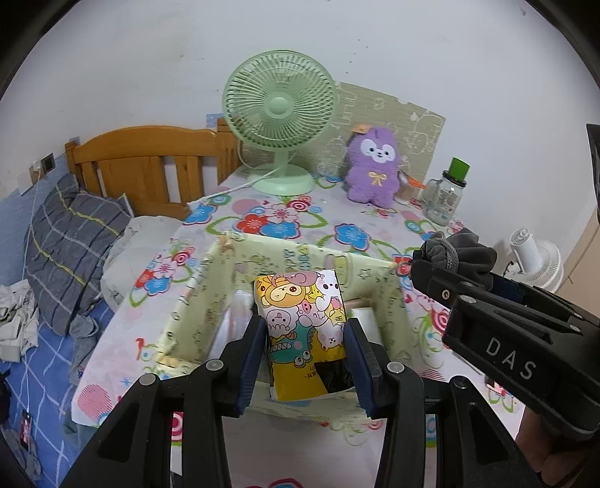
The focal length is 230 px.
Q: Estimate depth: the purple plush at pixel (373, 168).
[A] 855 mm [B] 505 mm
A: B
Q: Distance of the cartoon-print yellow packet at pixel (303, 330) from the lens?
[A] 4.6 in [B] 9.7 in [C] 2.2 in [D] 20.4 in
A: A
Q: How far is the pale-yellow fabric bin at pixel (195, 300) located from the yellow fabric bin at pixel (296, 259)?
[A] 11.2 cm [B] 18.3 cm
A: A
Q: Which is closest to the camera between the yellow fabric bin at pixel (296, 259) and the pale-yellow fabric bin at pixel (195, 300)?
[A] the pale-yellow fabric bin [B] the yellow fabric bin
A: A
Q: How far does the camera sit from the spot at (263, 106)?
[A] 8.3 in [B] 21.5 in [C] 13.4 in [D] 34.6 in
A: C
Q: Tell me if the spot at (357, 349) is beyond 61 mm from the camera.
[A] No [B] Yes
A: B
